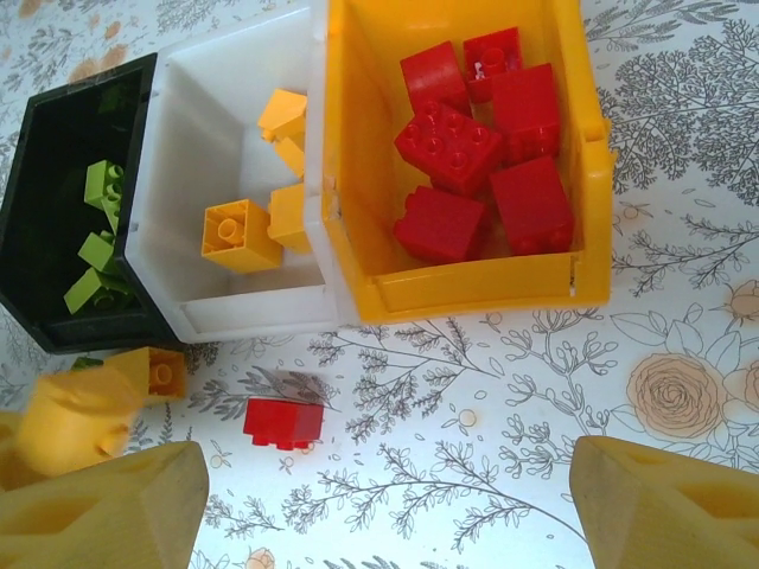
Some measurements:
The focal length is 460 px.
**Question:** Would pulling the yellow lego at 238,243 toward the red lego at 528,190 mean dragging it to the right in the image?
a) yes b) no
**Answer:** a

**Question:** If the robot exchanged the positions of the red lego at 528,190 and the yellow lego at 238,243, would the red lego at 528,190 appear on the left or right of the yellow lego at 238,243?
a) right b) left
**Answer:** b

